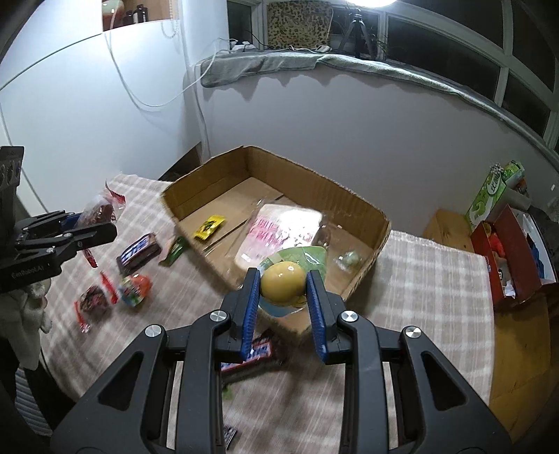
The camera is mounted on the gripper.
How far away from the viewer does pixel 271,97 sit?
The distance between the lens and pixel 271,97 is 595 millimetres.
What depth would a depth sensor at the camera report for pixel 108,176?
The estimated depth of pixel 108,176 from the camera is 432 millimetres.
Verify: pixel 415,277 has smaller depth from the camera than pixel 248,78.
yes
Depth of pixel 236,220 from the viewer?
Pixel 236,220 has a depth from the camera of 302 millimetres.
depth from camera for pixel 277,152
Pixel 277,152 sits 728 millimetres from the camera.
